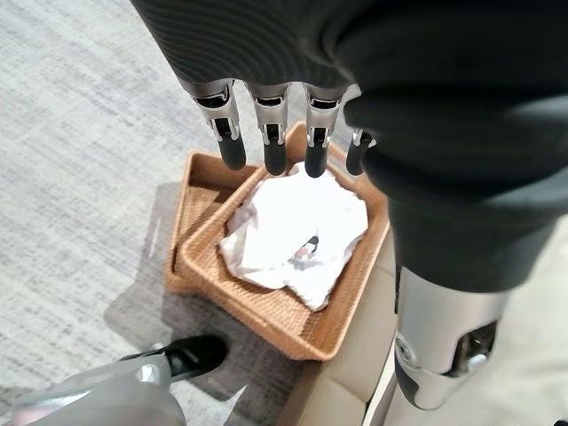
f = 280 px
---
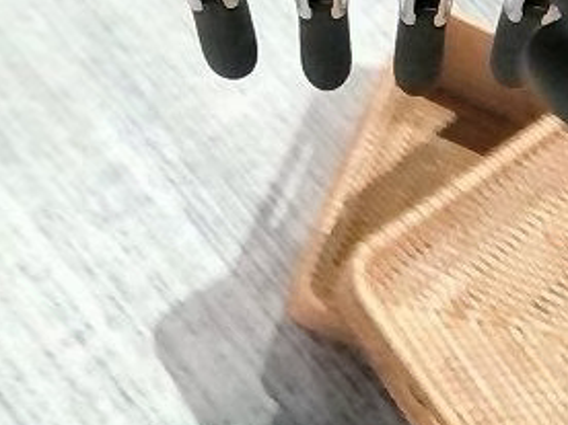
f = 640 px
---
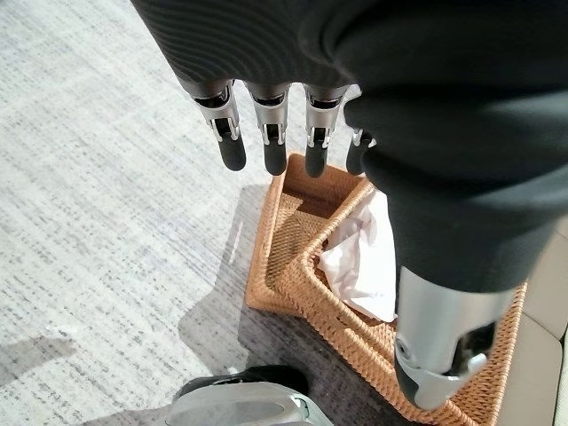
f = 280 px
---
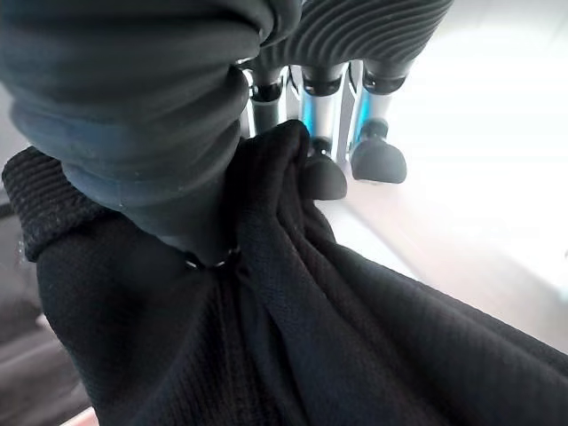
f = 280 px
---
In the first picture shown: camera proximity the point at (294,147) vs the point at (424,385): the point at (424,385)
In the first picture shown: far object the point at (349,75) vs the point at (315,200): the point at (315,200)
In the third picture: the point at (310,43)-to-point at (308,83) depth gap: 0.9in
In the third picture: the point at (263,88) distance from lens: 4.9in
